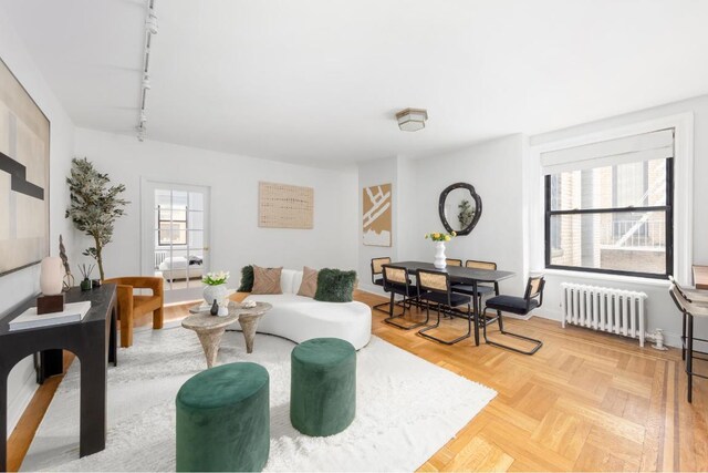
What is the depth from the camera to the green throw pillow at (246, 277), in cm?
375.6
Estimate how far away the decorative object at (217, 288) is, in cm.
271.7
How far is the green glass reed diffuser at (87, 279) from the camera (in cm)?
398.4
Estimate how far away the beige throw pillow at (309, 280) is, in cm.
359.3
